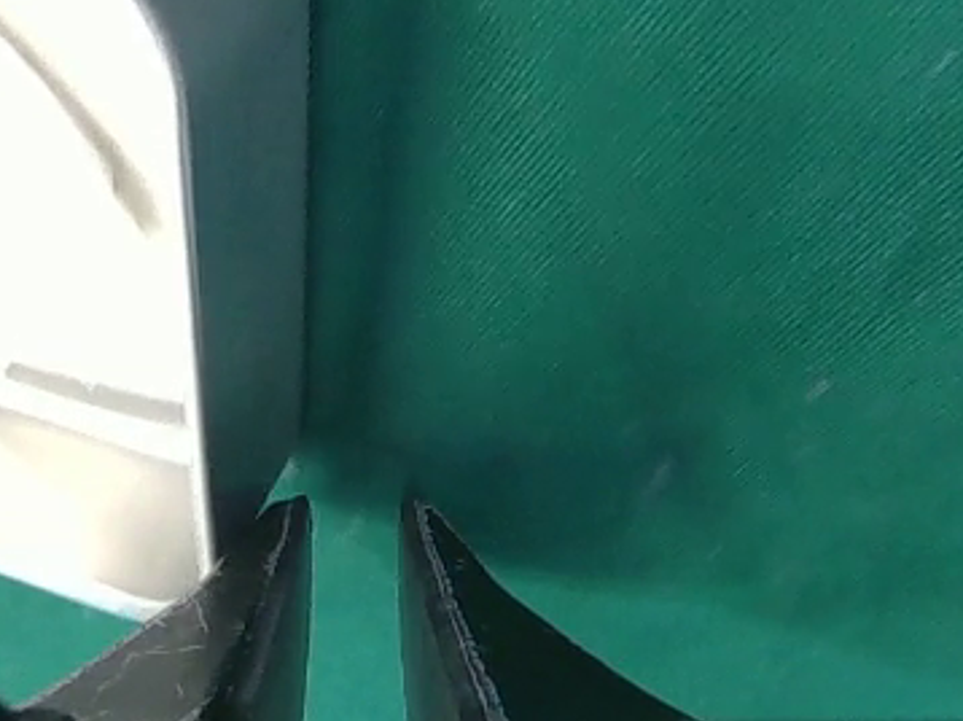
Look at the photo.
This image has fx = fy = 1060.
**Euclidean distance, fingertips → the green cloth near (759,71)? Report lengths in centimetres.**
approximately 8.1 cm

